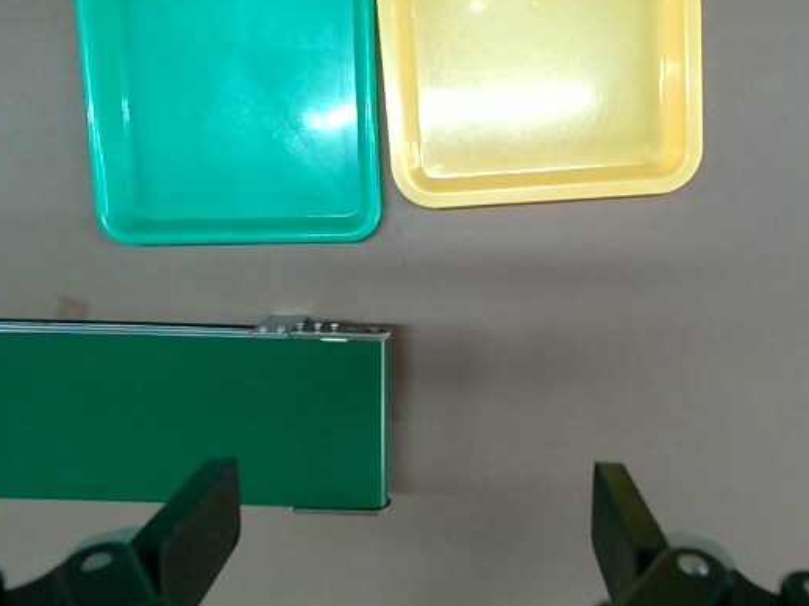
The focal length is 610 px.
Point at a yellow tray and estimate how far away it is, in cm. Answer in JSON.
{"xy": [536, 36], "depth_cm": 52.4}
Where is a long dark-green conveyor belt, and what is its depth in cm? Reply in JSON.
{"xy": [163, 411], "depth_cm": 50.4}
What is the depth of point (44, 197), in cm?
55.1
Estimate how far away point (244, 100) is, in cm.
53.6
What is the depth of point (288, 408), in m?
0.50
